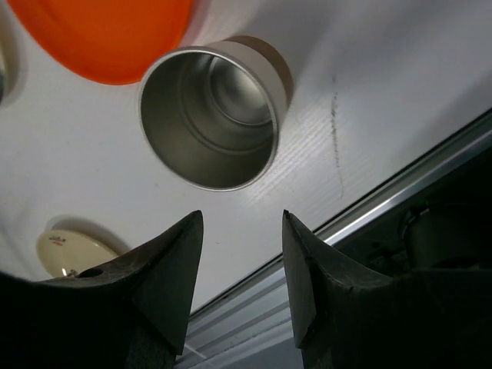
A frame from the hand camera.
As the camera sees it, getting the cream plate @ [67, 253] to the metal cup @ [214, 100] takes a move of 22 centimetres to the right, 16 centimetres up and 17 centimetres back.
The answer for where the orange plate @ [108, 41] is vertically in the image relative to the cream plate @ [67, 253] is up.
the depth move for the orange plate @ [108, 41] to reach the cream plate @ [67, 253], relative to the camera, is farther
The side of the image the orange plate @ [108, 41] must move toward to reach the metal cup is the right.
